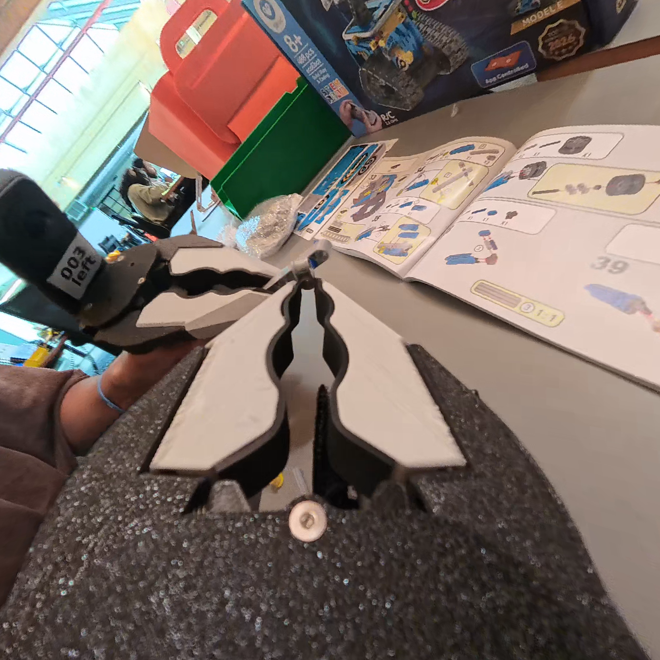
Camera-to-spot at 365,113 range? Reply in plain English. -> 43.6cm, roughly.
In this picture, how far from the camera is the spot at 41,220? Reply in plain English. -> The depth is 17.6cm.
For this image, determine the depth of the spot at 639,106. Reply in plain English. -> Approximately 19.7cm.
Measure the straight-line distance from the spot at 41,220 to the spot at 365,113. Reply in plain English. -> About 41.5cm, straight-line.
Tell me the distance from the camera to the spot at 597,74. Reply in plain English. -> That's 23.3cm.
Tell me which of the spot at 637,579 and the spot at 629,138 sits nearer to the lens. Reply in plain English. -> The spot at 637,579, I think.
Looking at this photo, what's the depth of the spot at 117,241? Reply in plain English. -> It's 438.8cm away.
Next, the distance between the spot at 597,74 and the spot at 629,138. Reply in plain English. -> I'd say 10.4cm.
